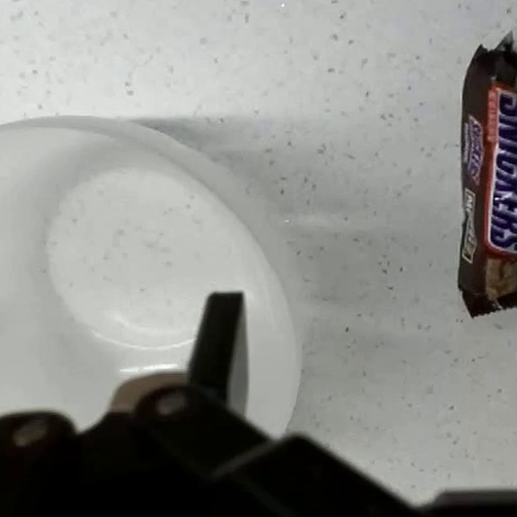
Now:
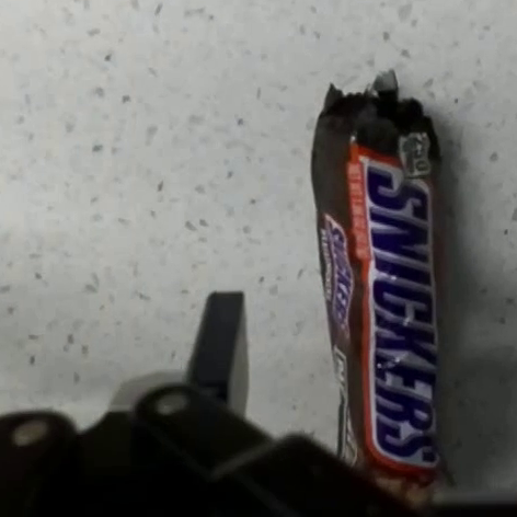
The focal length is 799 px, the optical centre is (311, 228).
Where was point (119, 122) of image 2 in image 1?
[345, 55]
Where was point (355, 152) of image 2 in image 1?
[494, 85]
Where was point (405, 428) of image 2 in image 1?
[507, 233]
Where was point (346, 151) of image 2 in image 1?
[488, 84]
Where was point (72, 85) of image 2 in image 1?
[319, 32]
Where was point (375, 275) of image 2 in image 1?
[498, 151]
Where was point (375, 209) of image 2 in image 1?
[502, 116]
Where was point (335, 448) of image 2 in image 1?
[457, 246]
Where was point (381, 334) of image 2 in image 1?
[498, 182]
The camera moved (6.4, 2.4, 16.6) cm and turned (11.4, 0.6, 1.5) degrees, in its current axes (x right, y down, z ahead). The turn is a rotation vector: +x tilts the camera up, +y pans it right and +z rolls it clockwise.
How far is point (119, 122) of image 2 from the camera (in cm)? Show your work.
In image 1: (345, 55)
Lens distortion: small
With the camera's turn undone = (345, 55) rotated by (-11.4, -0.6, -1.5) degrees = (334, 216)
Disparity in x = 334 − 119 = 215 px
Pixels from centre = 334 − 311 = 23 px
Depth = (focal length × move right − pixels from centre × move ahead) / disparity = (799 × 6.4 − 23 × 16.6) / 215 = (5113.6 − 381.8) / 215 = 4731.8 / 215 = 22.0 cm
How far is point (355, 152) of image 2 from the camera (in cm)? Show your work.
In image 1: (494, 85)
Lens distortion: small
With the camera's turn undone = (494, 85) rotated by (-11.4, -0.6, -1.5) degrees = (481, 241)
Disparity in x = 481 − 355 = 126 px
Pixels from centre = 481 − 311 = 170 px
Depth = (focal length × move right − pixels from centre × move ahead) / disparity = (799 × 6.4 − 170 × 16.6) / 126 = (5113.6 − 2822) / 126 = 2291.6 / 126 = 18.2 cm
